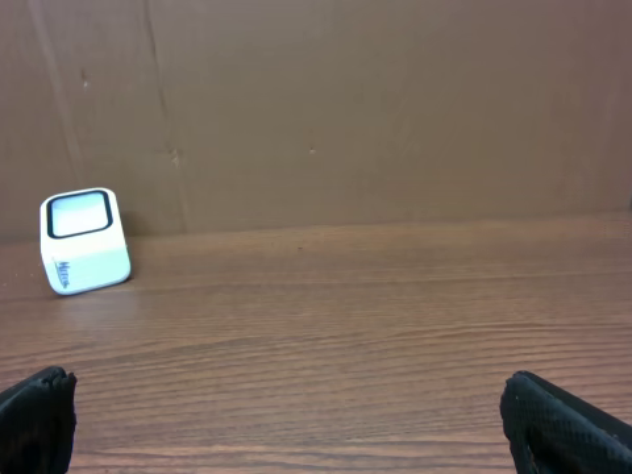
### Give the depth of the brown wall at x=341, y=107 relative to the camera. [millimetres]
I'd say 573 millimetres.

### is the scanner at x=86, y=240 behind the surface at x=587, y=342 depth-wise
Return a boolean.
true

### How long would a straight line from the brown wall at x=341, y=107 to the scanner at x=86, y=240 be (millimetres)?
Straight line: 360 millimetres.

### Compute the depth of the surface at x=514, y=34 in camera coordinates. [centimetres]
It's 54.2 centimetres away.

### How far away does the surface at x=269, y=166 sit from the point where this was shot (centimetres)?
Close to 60.5 centimetres.

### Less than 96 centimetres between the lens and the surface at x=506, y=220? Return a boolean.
true

